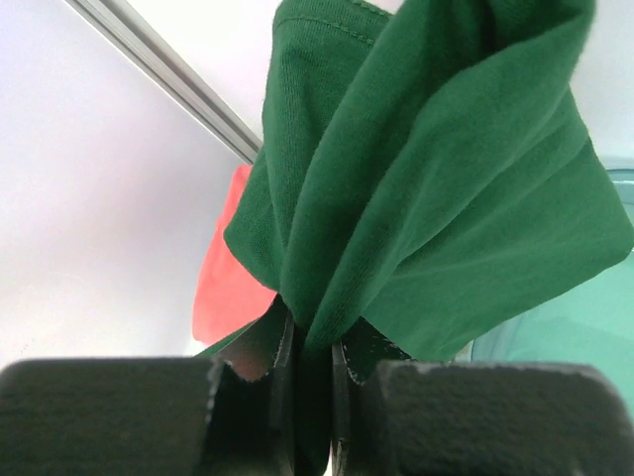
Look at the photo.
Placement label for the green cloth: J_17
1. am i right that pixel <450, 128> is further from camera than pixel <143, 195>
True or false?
false
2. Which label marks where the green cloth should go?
The green cloth should go to J_17.
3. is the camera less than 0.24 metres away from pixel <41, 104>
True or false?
false
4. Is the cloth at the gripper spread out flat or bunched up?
It is bunched up and hanging in folds.
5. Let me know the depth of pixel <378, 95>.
approx. 0.099 metres
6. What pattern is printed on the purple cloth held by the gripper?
The cloth is plain green, not purple, with no visible print.
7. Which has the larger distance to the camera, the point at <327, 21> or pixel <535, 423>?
the point at <327, 21>
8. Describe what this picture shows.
A dark gripper pinches a bunched green cloth above a pale surface, with a red item behind it and a pale teal object at the right.
